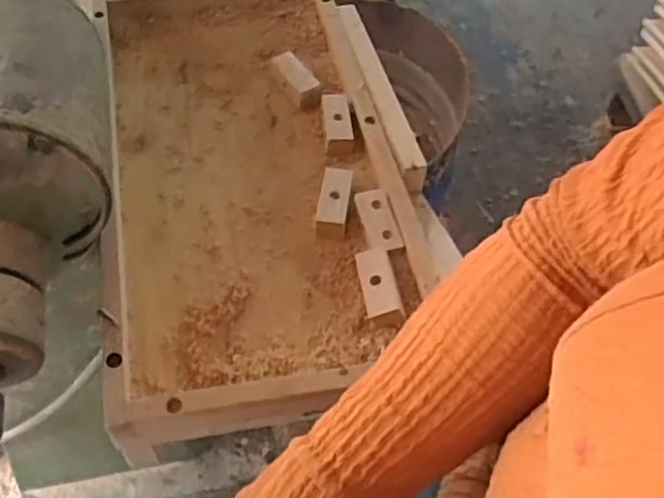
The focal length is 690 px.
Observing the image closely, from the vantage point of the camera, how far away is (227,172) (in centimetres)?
63.6

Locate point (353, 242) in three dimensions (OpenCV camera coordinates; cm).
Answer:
(1.6, -0.7, 60.2)

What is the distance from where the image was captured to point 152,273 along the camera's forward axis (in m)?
0.573

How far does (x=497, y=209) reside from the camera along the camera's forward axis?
159.6 cm

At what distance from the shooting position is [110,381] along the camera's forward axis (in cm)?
48.3

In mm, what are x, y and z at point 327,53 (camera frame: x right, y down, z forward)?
(-7, -213, 739)

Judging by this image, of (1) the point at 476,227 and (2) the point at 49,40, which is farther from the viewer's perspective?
(1) the point at 476,227

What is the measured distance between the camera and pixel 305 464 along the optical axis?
37.6 cm

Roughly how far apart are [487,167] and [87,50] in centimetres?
128.5

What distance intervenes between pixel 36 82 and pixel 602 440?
0.412 metres

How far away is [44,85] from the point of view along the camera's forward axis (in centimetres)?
46.3

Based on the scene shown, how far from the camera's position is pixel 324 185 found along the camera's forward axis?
609mm

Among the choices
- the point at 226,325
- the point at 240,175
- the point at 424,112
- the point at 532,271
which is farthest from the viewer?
the point at 424,112

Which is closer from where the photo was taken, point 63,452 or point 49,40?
point 49,40

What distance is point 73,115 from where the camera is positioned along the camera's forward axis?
47.5cm

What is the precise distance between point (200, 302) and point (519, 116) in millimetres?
1502

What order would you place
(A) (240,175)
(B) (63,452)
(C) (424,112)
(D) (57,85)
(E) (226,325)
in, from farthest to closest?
(C) (424,112), (B) (63,452), (A) (240,175), (E) (226,325), (D) (57,85)

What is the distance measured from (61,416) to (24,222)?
0.428 meters

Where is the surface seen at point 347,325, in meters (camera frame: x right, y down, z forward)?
(0.010, 0.059, 0.553)

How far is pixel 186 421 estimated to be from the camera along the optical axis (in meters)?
0.489

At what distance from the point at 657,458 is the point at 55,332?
60.3 centimetres

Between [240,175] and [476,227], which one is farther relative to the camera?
[476,227]

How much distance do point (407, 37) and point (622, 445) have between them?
1298 mm
